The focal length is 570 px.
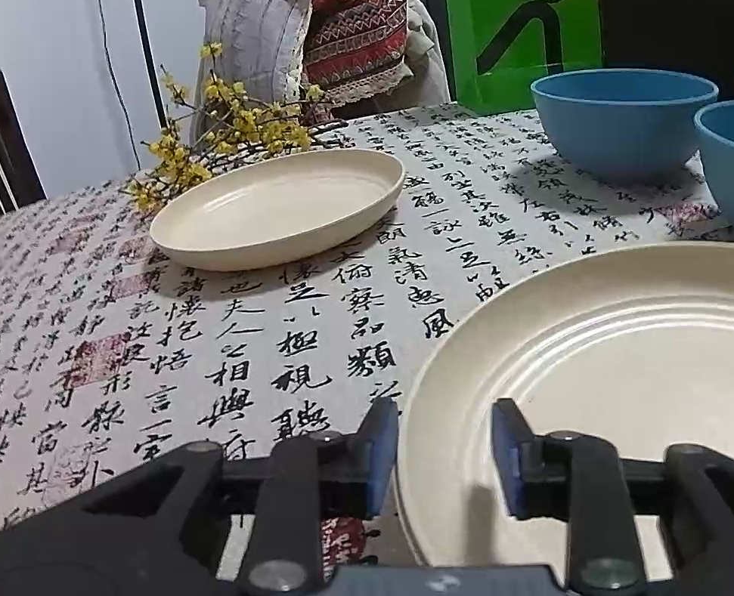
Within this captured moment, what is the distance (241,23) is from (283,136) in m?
0.664

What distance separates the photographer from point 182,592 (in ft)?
0.186

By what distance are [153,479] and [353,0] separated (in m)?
1.212

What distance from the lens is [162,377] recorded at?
290mm

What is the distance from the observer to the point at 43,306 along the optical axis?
40.4cm

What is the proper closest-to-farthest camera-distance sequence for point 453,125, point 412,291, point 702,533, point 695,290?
1. point 702,533
2. point 695,290
3. point 412,291
4. point 453,125

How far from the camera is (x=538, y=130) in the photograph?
57.3 cm

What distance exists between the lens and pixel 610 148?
0.369m

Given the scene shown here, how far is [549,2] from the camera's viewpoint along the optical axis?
0.598 m

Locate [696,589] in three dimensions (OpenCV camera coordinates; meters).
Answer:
(0.036, 0.034, 0.050)

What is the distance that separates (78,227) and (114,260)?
0.157m

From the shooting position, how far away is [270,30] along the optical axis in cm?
103.2

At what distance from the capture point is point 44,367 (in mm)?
320

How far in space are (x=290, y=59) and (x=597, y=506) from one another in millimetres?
1070

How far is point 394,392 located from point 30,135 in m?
1.440

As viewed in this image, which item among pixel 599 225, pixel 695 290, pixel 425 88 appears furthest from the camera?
pixel 425 88

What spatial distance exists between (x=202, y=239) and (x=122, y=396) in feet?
0.611

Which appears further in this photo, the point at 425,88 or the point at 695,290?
the point at 425,88

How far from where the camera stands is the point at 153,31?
1.632 m

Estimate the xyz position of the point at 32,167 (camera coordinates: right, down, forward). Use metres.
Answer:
(-0.800, -0.290, 1.139)

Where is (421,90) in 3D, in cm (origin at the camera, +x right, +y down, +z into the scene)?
(12.0, -48.9, 126.7)

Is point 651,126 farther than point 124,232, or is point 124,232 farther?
point 124,232

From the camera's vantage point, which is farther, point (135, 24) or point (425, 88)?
point (135, 24)
